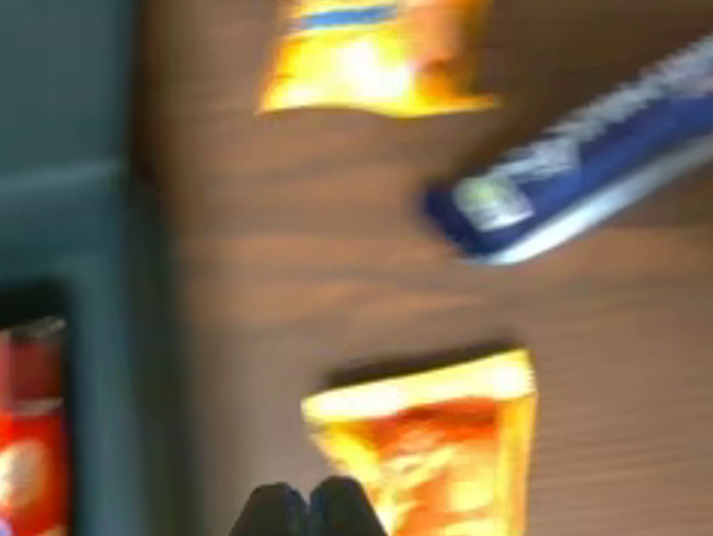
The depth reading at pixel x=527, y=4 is 344 mm.
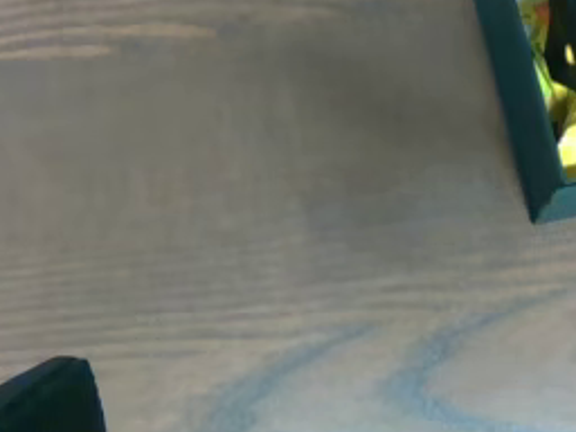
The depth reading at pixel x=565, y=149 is 319 mm.
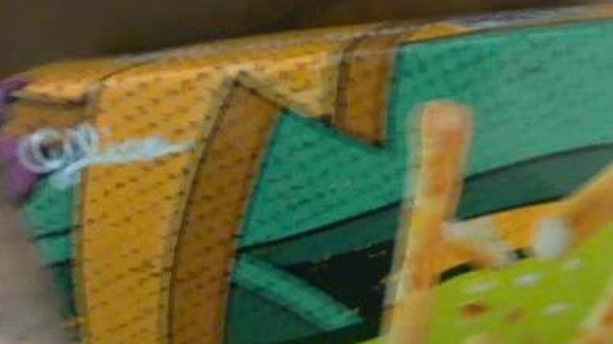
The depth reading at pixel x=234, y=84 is 53 mm.
